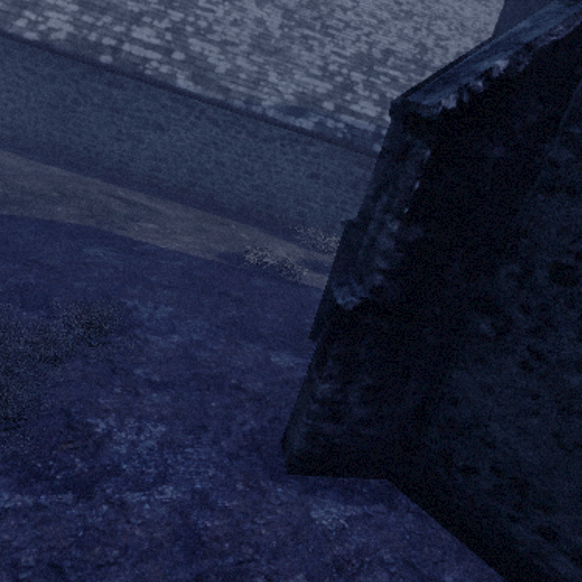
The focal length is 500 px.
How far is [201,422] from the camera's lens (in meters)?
6.19

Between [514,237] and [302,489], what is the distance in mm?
3508

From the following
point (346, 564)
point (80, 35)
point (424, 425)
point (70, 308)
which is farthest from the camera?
point (80, 35)

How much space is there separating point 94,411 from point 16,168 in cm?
1055

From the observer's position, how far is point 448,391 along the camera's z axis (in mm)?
5283

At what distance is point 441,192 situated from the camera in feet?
15.0

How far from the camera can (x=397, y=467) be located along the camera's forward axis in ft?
19.1

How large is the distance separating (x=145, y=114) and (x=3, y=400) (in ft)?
39.8

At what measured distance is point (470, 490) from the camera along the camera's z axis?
512cm

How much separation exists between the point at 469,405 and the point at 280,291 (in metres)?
6.40

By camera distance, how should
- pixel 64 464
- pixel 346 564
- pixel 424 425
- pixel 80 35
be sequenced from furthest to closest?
pixel 80 35
pixel 424 425
pixel 64 464
pixel 346 564

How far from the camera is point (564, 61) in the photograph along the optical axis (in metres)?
4.33

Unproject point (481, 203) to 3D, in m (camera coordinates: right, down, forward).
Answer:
(1.79, -0.78, 4.70)

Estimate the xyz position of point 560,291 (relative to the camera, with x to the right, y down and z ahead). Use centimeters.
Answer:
(248, 3, 443)

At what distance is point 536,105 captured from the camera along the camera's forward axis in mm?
4423

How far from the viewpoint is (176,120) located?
15736mm

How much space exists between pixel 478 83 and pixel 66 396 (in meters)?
5.46

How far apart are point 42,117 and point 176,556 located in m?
15.3

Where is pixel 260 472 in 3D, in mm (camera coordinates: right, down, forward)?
(-346, 2132, 5578)

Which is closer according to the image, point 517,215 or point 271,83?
point 517,215

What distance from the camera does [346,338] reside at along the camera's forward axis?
504cm

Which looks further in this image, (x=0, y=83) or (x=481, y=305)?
(x=0, y=83)

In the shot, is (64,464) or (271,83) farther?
(271,83)
